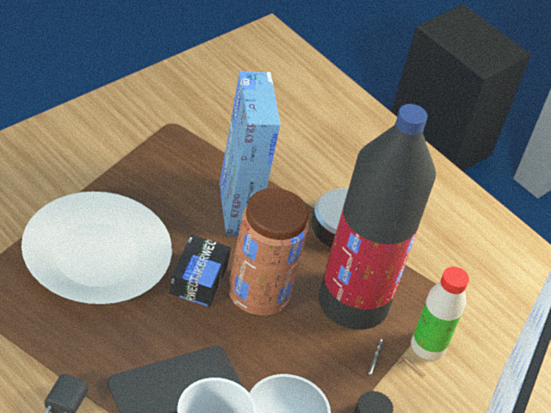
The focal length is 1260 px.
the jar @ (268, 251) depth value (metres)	1.4
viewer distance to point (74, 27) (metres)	3.2
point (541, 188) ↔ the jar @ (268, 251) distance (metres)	1.7
